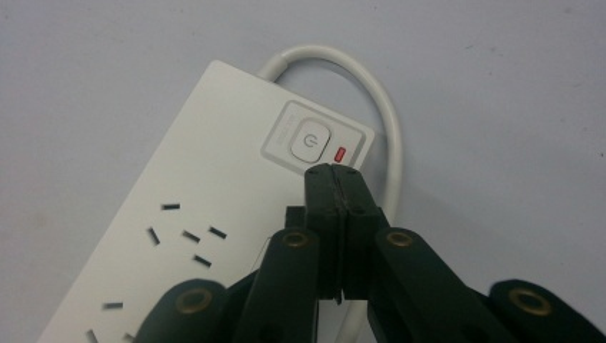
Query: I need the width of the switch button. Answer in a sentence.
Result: The real width of the switch button is roughly 0.5 in.
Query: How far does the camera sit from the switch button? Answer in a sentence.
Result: Judging by eye, the switch button is 5.3 in from the camera.
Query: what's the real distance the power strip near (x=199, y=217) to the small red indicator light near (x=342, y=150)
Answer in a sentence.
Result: The distance of the power strip near (x=199, y=217) from the small red indicator light near (x=342, y=150) is about 2.6 in.
